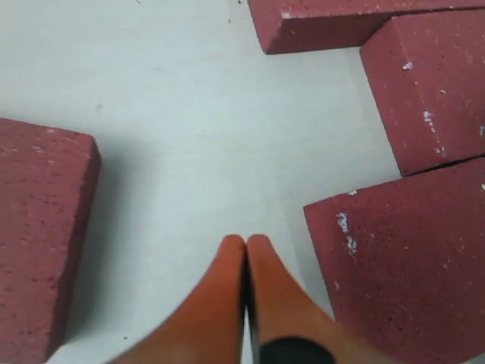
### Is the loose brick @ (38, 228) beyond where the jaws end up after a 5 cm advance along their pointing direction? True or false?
True.

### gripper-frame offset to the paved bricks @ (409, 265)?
Right by 10.6 cm, then down by 7.4 cm, then forward by 10.3 cm.

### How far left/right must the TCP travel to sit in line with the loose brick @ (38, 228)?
Left by 10.6 cm.

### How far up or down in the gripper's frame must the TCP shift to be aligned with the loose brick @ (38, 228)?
Down by 2.7 cm.

